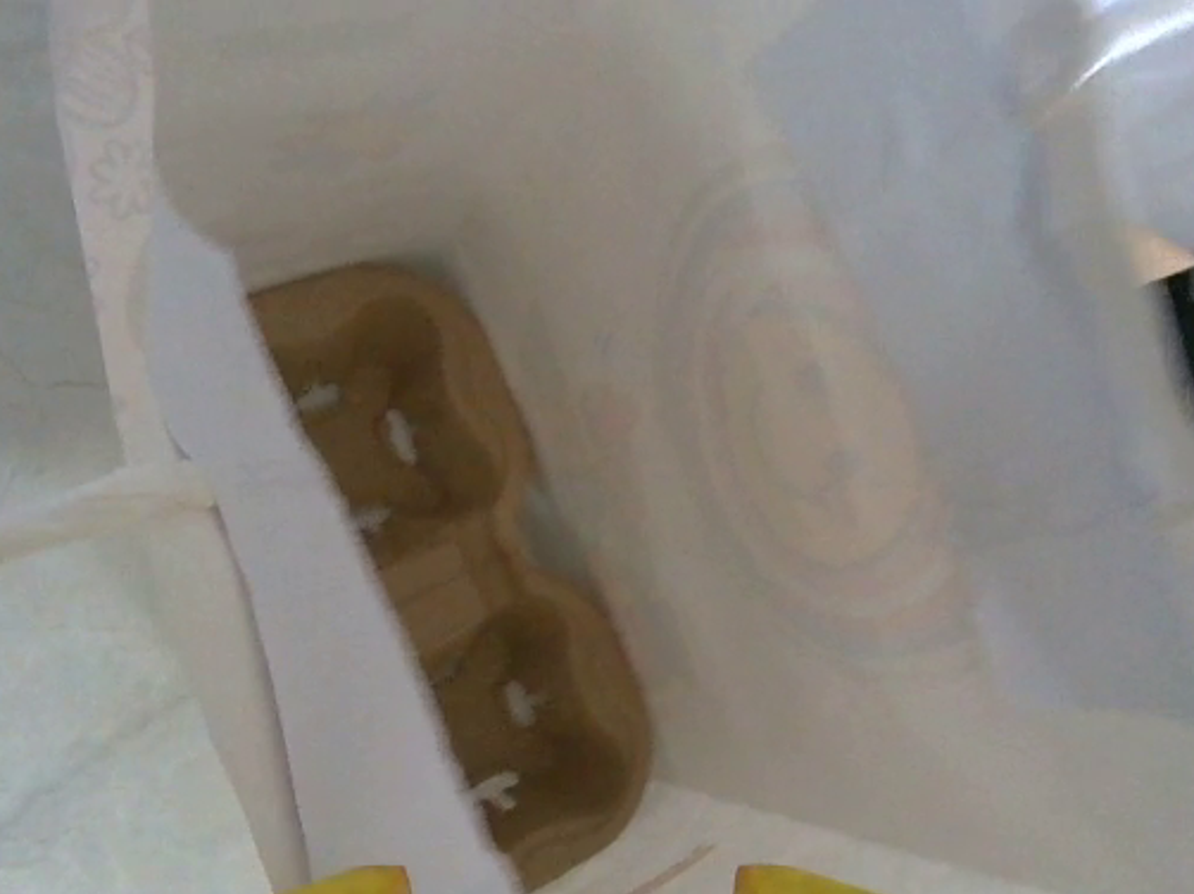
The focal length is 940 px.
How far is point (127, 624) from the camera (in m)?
0.312
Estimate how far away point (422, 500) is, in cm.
34.9
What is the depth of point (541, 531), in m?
0.342
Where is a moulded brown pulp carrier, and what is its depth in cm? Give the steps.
Pixel: (460, 586)
Endpoints: (341, 267), (610, 843)
Size in the image = √((610 - 341)² + (843 - 267)²) = 636 px
True size ≈ 21.3 cm
Distance from the camera = focal length · true size / size in the image = 940 · 21.3 / 636 = 31.5 cm
